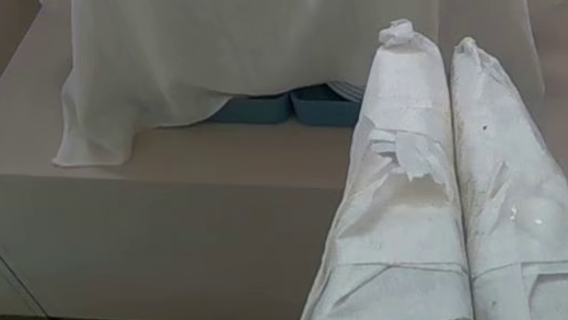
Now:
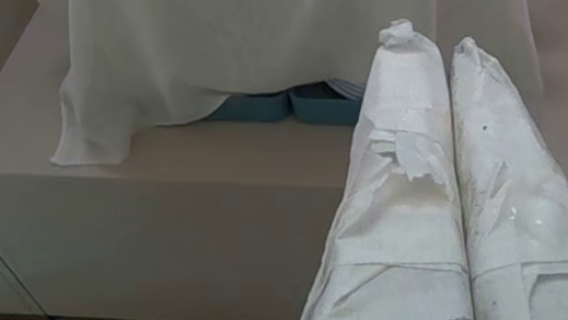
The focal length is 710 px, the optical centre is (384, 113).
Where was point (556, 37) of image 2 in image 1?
[557, 40]
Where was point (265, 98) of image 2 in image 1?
[266, 99]
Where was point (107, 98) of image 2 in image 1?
[109, 99]
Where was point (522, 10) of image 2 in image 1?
[523, 13]
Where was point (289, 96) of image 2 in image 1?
[290, 98]
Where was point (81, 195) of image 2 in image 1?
[83, 196]
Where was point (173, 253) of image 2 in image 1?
[174, 255]
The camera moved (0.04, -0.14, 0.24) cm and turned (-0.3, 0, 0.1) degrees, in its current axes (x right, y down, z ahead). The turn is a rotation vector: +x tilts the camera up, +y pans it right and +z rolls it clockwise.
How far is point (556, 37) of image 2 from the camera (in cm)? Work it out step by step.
In image 1: (557, 40)
Lens distortion: small
Without the rotation = (557, 40) rotated by (0.3, 0, -0.1) degrees = (557, 36)
Parallax in x = 557 − 556 = 1 px, too small to triangulate
Estimated depth ≈ 93.0 cm
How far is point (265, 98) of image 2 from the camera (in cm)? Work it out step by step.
In image 1: (266, 99)
Lens distortion: small
Without the rotation = (266, 99) rotated by (0.3, 0, -0.1) degrees = (266, 95)
Parallax in y = 95 − 98 = -3 px, too small to triangulate
Estimated depth ≈ 81.1 cm
